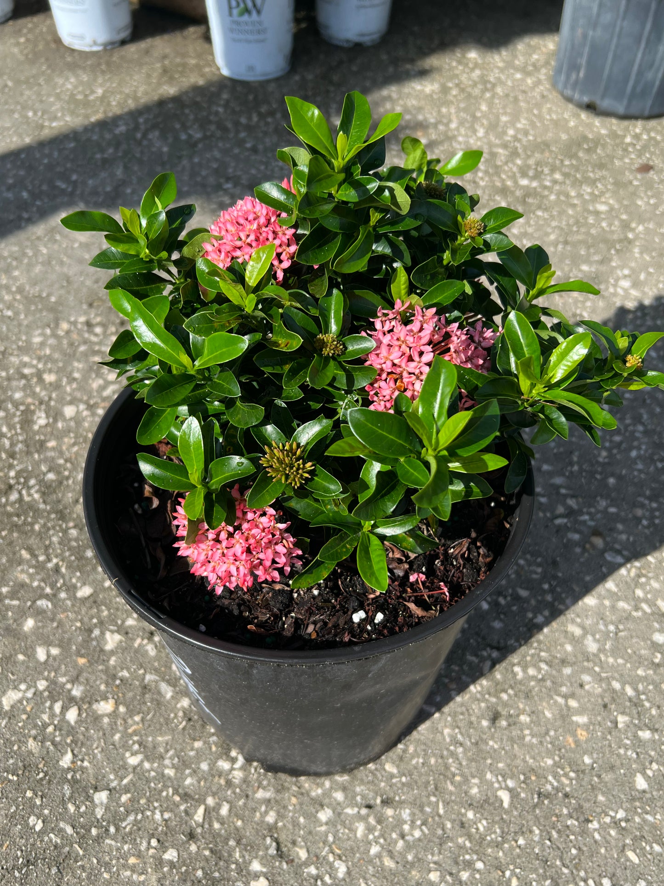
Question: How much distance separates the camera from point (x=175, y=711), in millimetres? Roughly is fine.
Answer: 815 mm

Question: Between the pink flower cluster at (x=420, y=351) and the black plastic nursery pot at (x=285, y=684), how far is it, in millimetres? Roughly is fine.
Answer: 215 mm

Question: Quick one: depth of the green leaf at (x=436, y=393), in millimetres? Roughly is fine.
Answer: 510 mm

